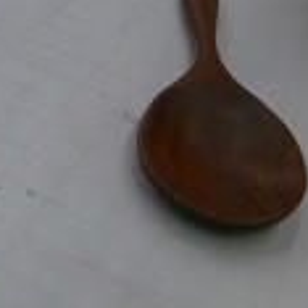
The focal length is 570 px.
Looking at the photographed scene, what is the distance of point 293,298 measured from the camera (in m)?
0.244

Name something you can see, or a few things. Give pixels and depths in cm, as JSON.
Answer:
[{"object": "spoon", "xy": [222, 130], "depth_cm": 28.8}]

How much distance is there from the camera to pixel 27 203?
24.2cm

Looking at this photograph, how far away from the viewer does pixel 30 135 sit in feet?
0.889

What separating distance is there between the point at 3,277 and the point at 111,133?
0.327 feet

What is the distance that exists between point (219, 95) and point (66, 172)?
9.3 cm

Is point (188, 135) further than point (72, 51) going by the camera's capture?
No

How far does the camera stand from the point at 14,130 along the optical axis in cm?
27.1

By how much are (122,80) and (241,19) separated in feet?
0.387

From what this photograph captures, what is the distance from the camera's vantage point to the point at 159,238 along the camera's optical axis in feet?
0.813

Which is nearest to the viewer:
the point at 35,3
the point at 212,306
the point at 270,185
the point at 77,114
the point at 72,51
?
the point at 212,306

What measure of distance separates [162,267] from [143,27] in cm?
17.8

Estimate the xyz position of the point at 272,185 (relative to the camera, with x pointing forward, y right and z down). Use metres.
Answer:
(0.270, 0.049, 0.013)

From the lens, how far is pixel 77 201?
0.250 m

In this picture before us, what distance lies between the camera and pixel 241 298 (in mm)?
237

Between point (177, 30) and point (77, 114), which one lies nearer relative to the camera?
point (77, 114)

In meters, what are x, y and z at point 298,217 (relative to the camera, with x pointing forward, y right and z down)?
(0.277, 0.061, 0.027)

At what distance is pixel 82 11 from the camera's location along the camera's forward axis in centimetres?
36.3
